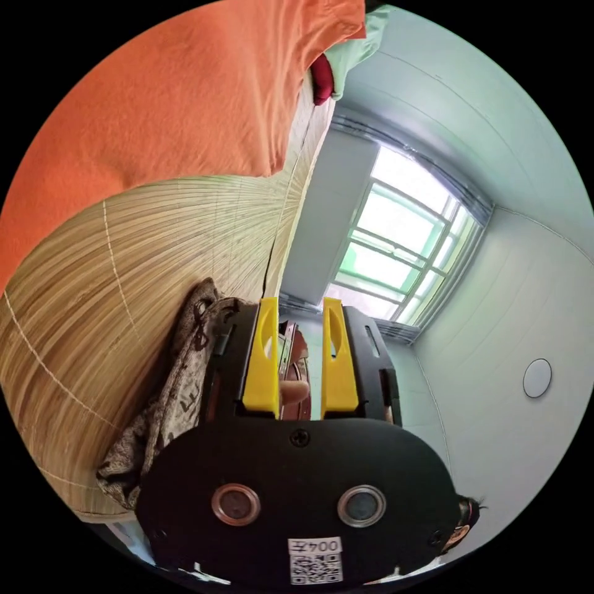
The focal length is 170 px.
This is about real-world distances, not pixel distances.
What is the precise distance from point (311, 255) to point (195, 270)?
2.762 m

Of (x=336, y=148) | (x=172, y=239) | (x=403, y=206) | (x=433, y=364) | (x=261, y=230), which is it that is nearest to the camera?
(x=172, y=239)

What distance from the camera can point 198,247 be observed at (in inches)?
8.00

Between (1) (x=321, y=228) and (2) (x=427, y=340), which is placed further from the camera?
(2) (x=427, y=340)

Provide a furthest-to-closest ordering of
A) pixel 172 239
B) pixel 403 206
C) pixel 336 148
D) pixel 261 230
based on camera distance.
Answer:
pixel 403 206
pixel 336 148
pixel 261 230
pixel 172 239

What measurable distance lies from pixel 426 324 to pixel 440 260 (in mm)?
1454

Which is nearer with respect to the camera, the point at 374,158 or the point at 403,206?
the point at 374,158

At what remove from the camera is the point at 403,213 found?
7.833ft

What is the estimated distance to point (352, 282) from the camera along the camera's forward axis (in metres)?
3.156

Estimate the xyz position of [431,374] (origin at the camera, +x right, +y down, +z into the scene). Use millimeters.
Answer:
(2770, 1481, 2820)

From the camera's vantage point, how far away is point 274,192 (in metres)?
0.479

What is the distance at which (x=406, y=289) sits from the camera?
10.392 ft

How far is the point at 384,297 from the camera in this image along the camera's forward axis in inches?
129.06

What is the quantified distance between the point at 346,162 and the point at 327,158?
0.297 meters

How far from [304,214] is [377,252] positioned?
4.640ft

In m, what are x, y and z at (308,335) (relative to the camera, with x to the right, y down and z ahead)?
(0.188, 0.593, 3.174)

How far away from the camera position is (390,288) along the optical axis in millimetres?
3175

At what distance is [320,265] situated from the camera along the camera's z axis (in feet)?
9.639

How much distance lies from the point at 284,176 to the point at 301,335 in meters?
2.664

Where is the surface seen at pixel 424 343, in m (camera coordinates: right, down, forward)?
(2.858, 0.916, 3.301)

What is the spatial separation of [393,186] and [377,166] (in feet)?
1.334

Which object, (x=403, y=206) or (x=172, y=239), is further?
(x=403, y=206)

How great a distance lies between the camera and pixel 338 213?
8.072ft
